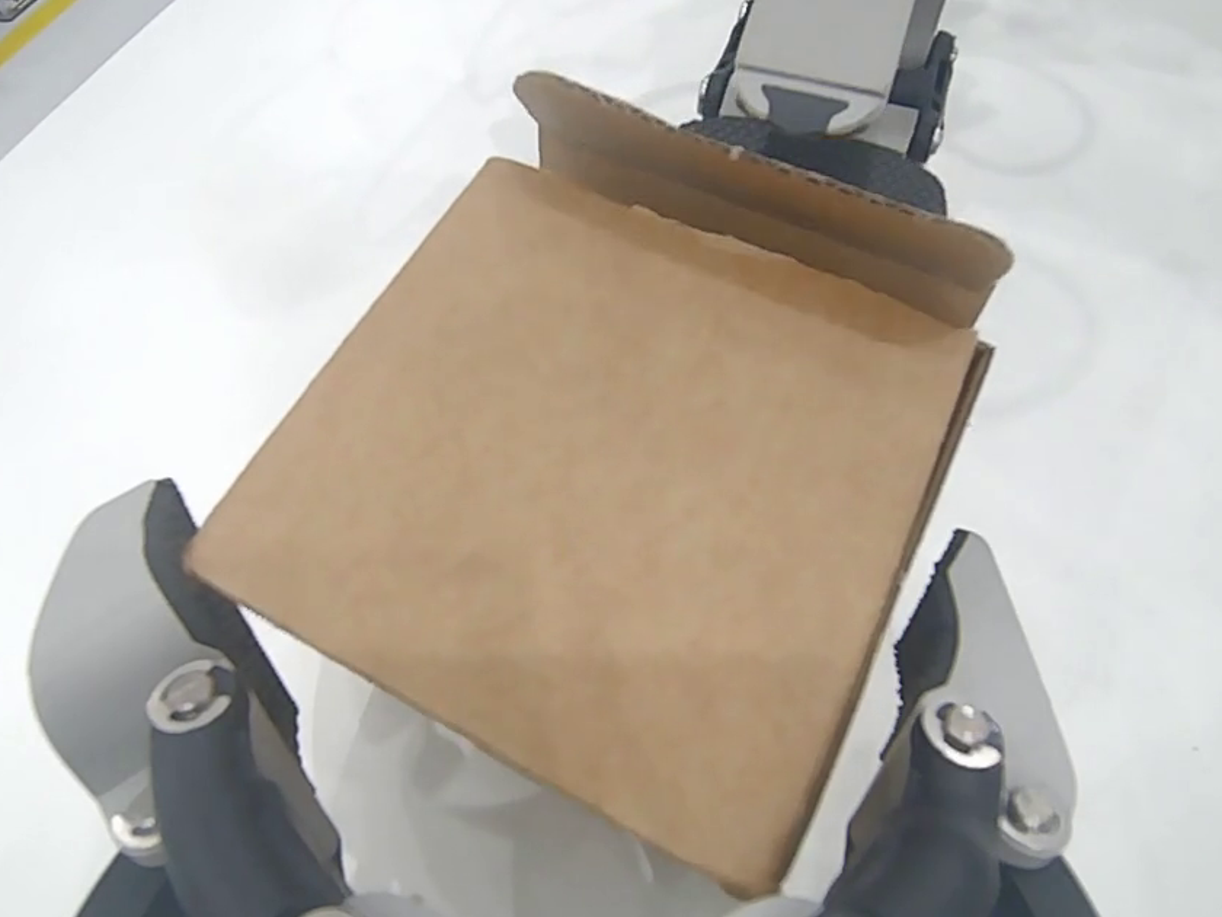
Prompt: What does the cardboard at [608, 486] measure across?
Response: Approx. 86 mm.

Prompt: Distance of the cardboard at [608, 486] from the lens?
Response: Approx. 93 mm.

